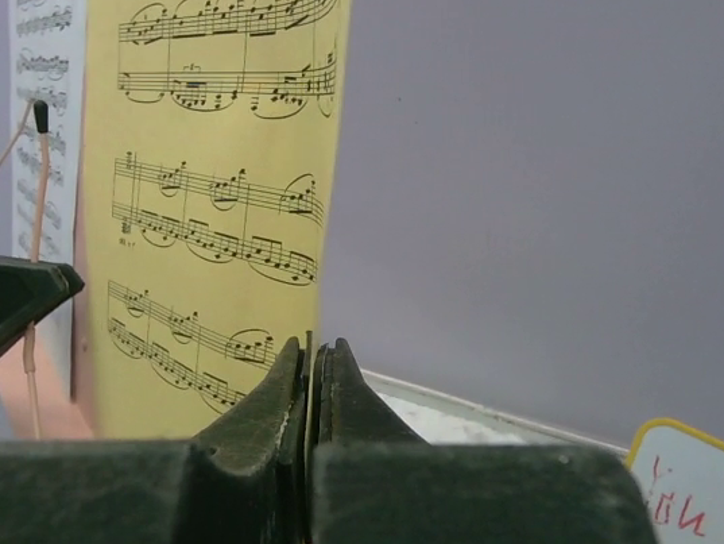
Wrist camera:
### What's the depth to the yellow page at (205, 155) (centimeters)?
The yellow page at (205, 155) sits about 18 centimeters away.

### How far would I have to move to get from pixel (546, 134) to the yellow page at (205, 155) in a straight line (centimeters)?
Approximately 47 centimeters.

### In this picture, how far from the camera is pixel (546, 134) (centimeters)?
Looks like 56 centimeters.

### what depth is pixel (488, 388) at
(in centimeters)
Pixel (488, 388) sits about 83 centimeters away.

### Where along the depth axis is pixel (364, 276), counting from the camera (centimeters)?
About 83 centimeters.

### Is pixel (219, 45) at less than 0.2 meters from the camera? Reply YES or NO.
YES

